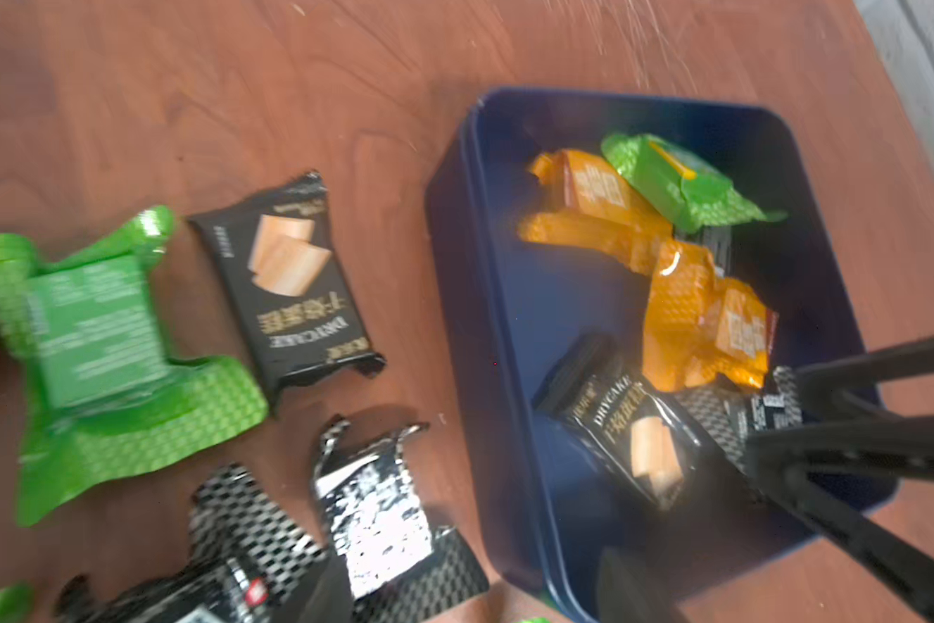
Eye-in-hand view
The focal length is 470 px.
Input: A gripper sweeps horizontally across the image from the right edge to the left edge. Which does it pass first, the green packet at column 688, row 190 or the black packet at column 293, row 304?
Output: The green packet
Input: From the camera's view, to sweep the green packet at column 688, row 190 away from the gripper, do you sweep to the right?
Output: Yes
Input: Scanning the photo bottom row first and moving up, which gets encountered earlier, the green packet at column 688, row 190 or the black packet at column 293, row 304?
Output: The black packet
